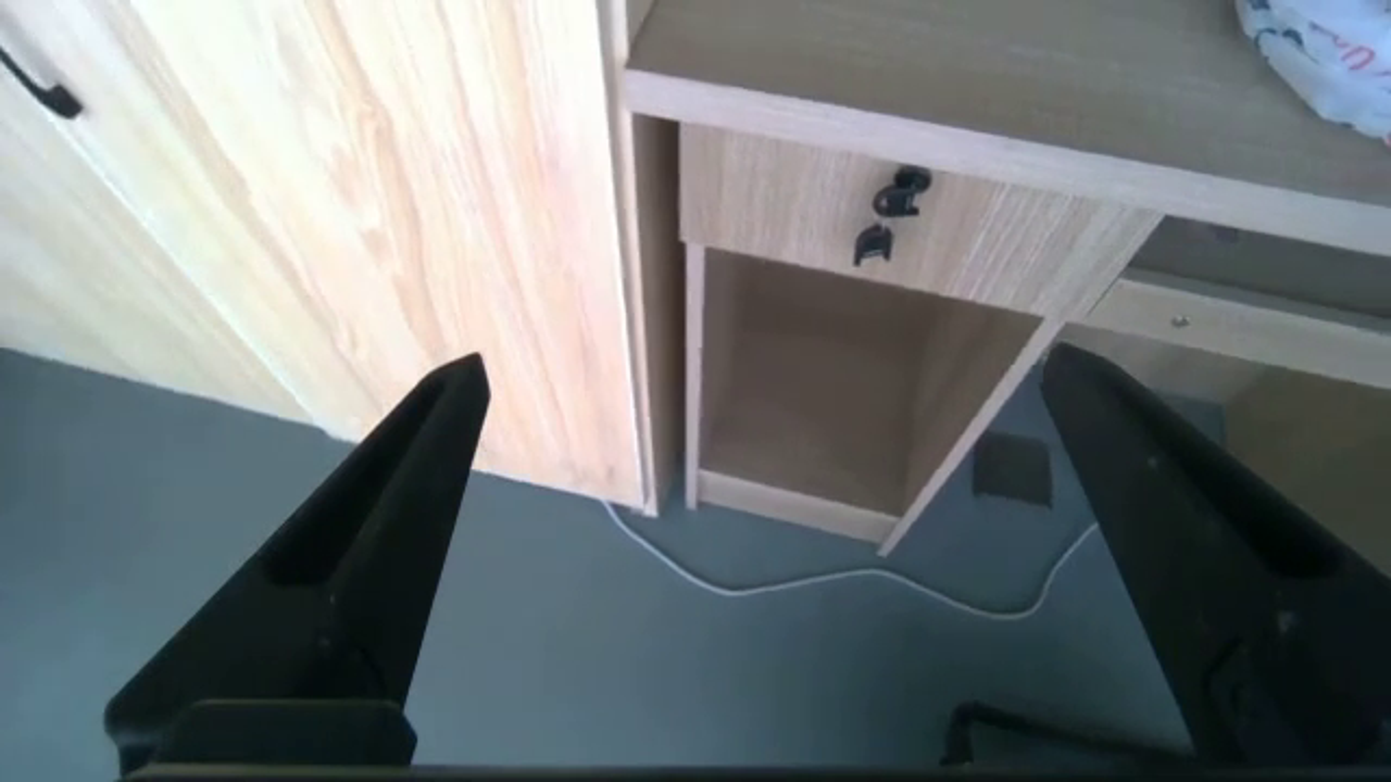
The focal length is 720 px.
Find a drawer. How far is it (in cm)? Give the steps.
Location: (1022, 248)
Edges: (681, 184), (1121, 267)
Size in the image = √((1121 - 681)² + (267 - 184)²) = 448 px
Physical size ≈ 28.8 cm
Distance from the camera = focal length · physical size / size in the image = 720 · 28.8 / 448 = 46.3 cm
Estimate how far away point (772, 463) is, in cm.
89.1
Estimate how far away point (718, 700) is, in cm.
86.5
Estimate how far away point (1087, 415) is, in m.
0.117
